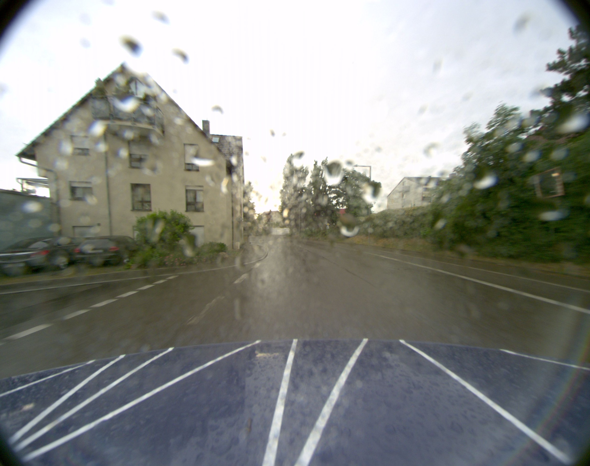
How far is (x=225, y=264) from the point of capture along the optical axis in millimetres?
11221

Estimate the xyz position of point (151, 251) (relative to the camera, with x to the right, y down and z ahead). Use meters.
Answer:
(-7.70, 0.83, 11.02)

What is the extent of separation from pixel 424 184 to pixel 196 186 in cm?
4281

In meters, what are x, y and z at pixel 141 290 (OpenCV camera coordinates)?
(-4.98, 1.78, 6.67)

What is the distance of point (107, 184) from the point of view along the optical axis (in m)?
13.0

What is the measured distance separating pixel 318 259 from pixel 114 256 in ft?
33.3

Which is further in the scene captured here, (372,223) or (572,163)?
(372,223)

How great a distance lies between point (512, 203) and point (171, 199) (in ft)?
57.9

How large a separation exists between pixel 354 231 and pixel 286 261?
2010cm

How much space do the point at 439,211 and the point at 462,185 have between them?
6.46ft

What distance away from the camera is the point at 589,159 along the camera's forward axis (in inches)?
245

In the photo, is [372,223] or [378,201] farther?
[378,201]

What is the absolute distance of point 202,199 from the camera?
14.6 meters

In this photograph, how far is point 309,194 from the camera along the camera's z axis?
4495 centimetres

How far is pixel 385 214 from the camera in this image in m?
20.2

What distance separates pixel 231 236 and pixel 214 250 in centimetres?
596

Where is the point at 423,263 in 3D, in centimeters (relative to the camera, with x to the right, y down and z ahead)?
(626, 138, 1018)

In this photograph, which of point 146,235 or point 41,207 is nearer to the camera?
point 146,235

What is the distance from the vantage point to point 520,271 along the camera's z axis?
24.3ft

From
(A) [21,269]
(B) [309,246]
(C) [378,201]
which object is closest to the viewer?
(A) [21,269]

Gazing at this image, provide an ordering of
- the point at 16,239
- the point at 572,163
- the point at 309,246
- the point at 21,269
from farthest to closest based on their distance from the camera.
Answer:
the point at 309,246, the point at 16,239, the point at 21,269, the point at 572,163

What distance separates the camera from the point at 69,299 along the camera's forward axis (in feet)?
19.7

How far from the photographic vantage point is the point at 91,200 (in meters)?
13.0
